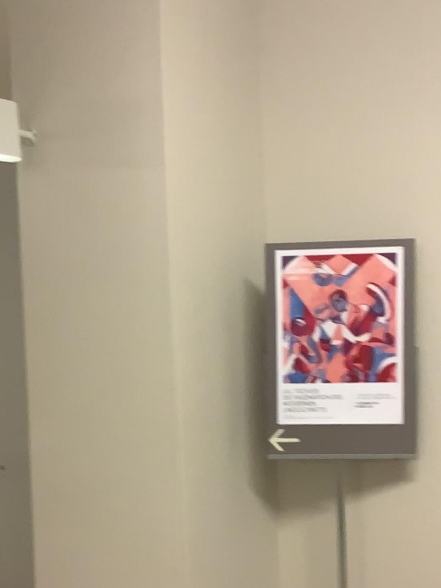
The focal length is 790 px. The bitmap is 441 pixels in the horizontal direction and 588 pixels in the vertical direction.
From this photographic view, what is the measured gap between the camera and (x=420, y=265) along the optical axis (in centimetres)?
268

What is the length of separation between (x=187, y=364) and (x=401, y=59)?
1.28 metres

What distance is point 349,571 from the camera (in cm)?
287

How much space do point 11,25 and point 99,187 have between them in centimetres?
108

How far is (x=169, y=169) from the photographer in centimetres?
254

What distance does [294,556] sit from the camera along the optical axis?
9.81 ft

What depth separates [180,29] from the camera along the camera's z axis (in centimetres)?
260

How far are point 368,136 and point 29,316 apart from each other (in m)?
1.40

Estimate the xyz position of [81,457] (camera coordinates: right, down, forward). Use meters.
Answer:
(-0.50, 0.58, 2.78)

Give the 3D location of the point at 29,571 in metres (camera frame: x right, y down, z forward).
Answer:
(-0.88, 1.28, 3.54)

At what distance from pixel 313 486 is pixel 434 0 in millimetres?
1758

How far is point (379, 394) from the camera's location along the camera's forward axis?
264 cm

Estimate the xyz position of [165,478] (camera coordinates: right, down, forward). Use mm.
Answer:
(-179, 604, 2537)

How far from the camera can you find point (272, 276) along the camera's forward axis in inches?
106

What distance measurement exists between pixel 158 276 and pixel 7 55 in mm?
1601

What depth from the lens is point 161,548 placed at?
8.40 ft

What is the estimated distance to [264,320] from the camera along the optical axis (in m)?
2.79

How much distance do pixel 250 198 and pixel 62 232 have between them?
695 millimetres
